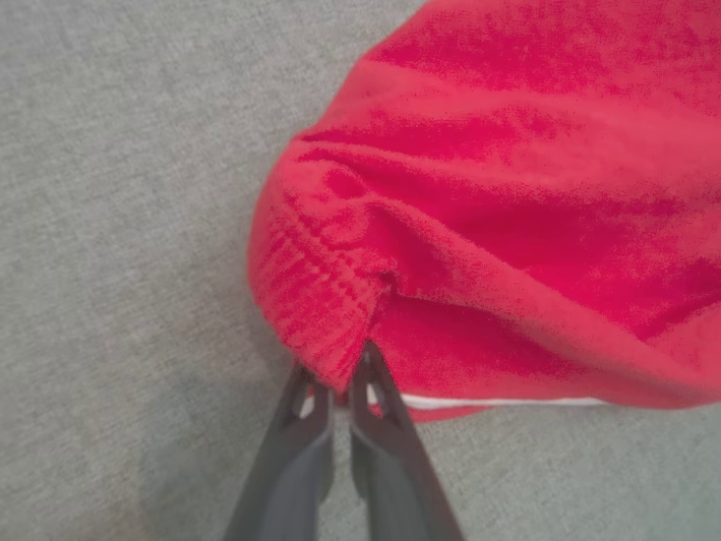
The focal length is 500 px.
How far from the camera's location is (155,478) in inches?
4.33

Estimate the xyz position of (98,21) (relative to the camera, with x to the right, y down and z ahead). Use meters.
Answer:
(-0.070, -0.066, 0.136)

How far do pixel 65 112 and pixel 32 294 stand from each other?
0.155 ft

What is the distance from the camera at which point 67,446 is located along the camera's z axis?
0.10 metres

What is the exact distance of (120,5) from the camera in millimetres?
140

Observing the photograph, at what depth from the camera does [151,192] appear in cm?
12.7

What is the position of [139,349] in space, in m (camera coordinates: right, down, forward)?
(-0.052, 0.019, 0.116)

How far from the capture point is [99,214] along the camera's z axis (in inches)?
4.76

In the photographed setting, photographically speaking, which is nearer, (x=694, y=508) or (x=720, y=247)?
(x=720, y=247)

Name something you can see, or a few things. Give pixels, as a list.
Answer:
- red cloth (615, 162)

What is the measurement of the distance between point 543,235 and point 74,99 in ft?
0.41

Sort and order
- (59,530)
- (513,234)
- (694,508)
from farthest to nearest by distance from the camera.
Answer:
1. (694,508)
2. (513,234)
3. (59,530)

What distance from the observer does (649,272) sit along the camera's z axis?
14.6 centimetres

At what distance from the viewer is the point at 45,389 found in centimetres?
10.6

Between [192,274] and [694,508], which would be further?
[694,508]

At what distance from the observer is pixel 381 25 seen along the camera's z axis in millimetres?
169

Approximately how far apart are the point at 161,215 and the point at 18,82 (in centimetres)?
4.8

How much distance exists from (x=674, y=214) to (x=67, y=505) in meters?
0.17
